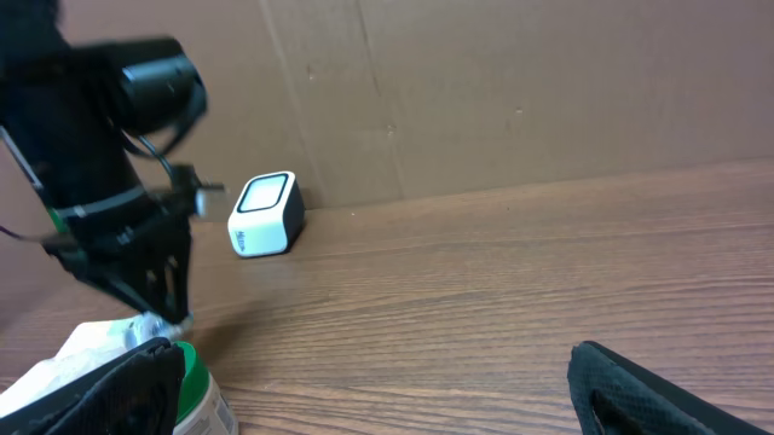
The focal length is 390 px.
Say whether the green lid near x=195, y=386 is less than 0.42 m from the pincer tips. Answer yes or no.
yes

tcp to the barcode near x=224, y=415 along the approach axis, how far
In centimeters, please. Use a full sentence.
The fingertips would draw even with the barcode near x=224, y=415 after a forward move of 12.9 cm.

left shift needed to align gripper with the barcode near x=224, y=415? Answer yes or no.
yes

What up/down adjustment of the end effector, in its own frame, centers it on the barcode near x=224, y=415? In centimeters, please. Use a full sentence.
The up/down move of the end effector in its own frame that lines it up with the barcode near x=224, y=415 is 18.3 cm down.

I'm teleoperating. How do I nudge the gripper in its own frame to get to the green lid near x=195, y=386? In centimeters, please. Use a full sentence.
The hand-frame displacement from the fingertips to the green lid near x=195, y=386 is 12.8 cm to the left, 14.2 cm down and 11.8 cm forward.

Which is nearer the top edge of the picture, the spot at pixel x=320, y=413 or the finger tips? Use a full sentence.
The finger tips are nearer the top of the picture than the spot at pixel x=320, y=413.

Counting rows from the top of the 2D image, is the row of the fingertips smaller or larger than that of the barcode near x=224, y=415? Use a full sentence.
The row number is smaller for the fingertips.

